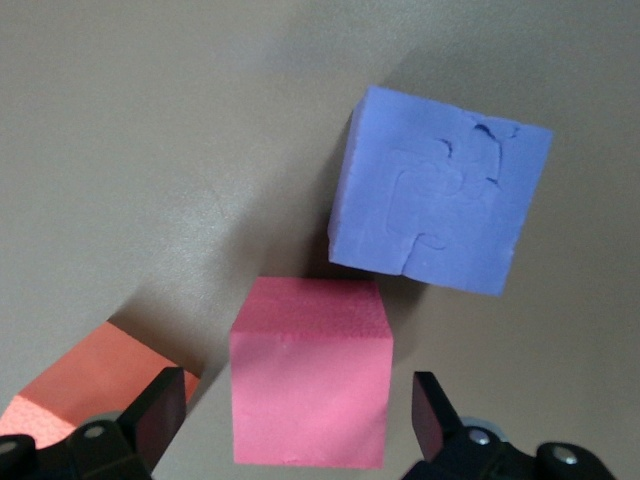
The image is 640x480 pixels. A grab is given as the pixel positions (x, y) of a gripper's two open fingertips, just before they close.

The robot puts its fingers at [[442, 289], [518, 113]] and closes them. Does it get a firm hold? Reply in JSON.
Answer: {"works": true}

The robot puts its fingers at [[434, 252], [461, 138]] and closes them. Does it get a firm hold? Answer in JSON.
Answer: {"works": false, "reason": "too_narrow"}

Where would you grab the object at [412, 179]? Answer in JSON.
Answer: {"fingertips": [[374, 279], [476, 94]]}

